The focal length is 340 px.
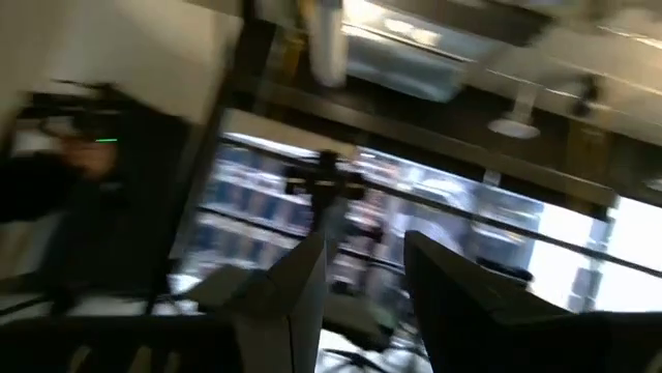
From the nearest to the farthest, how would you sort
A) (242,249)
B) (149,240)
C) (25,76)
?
(25,76) → (149,240) → (242,249)

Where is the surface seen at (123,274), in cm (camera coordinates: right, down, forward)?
(-186.1, 75.8, 288.9)

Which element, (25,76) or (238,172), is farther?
(238,172)

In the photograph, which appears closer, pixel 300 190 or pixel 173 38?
pixel 300 190

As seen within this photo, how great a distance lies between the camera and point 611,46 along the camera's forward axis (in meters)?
2.478

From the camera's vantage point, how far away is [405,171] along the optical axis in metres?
3.853

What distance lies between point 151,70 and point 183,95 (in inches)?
14.45

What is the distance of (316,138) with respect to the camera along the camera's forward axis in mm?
3806

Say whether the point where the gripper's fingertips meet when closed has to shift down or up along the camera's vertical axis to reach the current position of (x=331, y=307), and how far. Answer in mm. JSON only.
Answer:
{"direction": "down", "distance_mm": 488}

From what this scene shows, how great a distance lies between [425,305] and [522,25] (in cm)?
293.6

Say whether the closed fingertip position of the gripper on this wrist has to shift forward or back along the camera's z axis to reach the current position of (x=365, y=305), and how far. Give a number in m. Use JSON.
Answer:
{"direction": "forward", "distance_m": 1.452}

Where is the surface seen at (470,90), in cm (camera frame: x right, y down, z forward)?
(150.6, -108.9, 378.4)

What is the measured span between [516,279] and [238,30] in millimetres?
3699

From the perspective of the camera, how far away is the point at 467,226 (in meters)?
3.861

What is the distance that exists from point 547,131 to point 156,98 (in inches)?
165.99

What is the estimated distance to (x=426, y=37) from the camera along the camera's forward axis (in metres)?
2.686

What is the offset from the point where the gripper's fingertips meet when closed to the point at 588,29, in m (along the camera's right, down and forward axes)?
(1.802, -1.155, 2.287)

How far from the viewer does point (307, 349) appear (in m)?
0.075

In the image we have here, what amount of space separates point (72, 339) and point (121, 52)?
11.771ft

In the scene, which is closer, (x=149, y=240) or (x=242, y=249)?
(x=149, y=240)

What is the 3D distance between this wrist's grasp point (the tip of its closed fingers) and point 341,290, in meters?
1.643

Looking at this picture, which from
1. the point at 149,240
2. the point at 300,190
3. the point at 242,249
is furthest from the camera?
the point at 242,249

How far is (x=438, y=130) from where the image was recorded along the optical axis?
3.782m

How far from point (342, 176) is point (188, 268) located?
3.540 metres

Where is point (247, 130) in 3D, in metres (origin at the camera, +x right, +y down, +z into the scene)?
(-1.013, -0.642, 3.787)

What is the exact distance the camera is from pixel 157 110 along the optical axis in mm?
3200

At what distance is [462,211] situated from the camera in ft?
12.653
